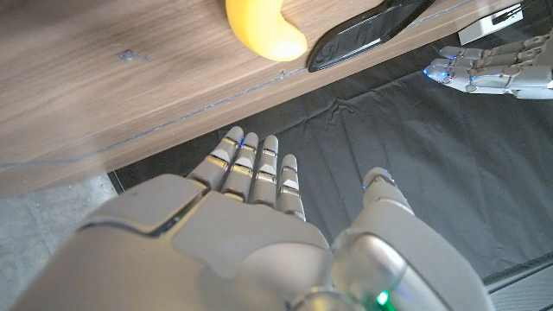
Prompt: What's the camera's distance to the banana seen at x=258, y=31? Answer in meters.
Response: ~0.137 meters

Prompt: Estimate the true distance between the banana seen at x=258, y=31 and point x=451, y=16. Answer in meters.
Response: ~0.568 meters

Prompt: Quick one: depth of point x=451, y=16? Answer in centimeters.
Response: ~44.9 centimeters

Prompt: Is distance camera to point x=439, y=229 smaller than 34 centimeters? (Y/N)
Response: N

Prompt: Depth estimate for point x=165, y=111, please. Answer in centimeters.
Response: ~30.2 centimeters

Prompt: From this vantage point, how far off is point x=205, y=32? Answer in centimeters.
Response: ~16.8 centimeters

